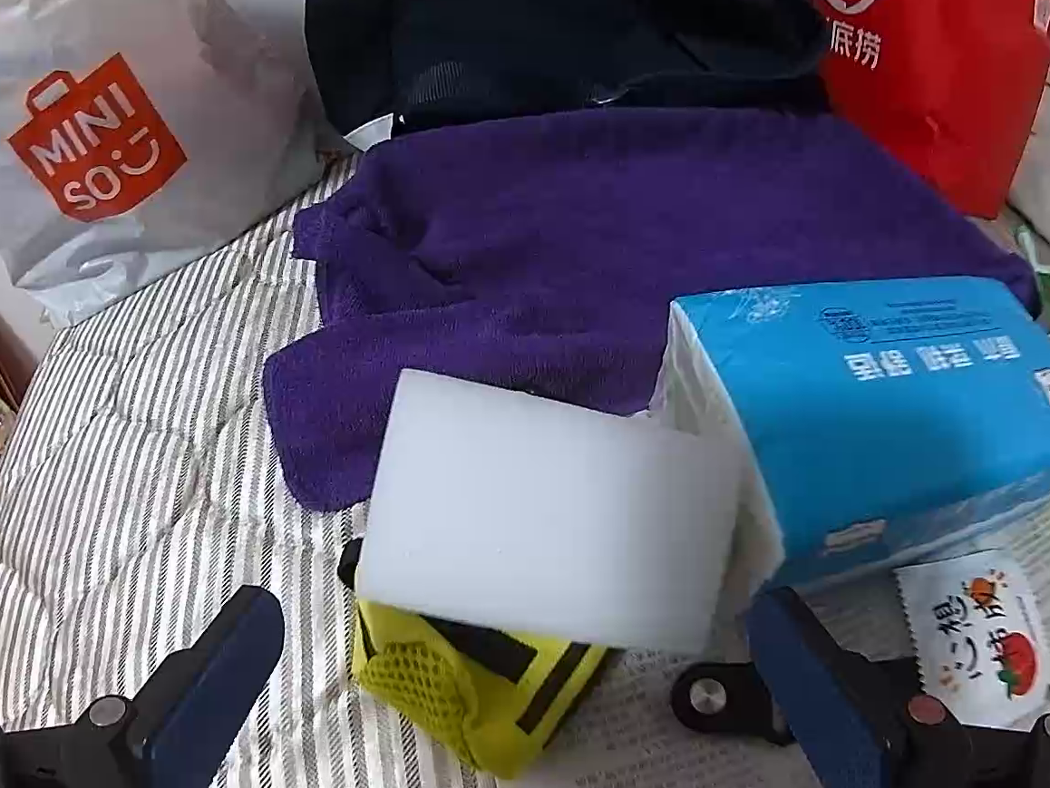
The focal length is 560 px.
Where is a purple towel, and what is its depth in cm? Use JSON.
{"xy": [524, 253], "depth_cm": 24.8}
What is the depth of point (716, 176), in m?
0.305
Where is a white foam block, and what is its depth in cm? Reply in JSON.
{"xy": [519, 511], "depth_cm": 11.1}
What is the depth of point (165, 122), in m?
0.228
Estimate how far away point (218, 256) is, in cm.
31.7
